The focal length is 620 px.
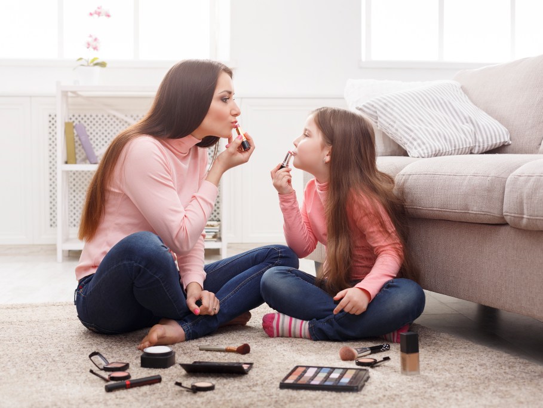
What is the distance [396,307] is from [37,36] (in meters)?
2.93

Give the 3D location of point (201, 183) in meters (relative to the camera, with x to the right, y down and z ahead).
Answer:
(-0.19, -0.05, 1.65)

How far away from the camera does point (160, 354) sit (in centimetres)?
129

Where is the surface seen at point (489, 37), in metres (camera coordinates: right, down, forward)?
(1.37, -1.04, 3.87)

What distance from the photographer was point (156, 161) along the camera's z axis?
1.45 m

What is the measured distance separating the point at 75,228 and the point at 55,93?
2.47 ft

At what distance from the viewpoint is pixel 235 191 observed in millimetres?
3506

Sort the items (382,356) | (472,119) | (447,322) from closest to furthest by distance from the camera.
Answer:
(382,356) < (447,322) < (472,119)

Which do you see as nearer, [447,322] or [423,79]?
[447,322]

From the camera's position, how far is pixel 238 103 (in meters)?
3.48

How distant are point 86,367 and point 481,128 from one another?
1.55 metres

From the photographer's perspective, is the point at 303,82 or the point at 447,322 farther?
the point at 303,82

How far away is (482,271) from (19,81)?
2865 millimetres

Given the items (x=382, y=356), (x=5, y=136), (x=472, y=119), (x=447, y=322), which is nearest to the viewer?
(x=382, y=356)

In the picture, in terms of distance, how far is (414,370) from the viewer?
123cm

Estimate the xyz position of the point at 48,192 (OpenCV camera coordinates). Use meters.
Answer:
(-1.23, -0.06, 3.44)

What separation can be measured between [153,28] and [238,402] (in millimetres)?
2956

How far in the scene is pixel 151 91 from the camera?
3160 mm

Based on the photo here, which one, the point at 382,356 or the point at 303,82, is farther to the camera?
the point at 303,82

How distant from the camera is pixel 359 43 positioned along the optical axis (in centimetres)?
356

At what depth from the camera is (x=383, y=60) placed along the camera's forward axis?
12.2 feet

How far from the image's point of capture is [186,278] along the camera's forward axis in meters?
1.59

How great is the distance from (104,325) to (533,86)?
168cm
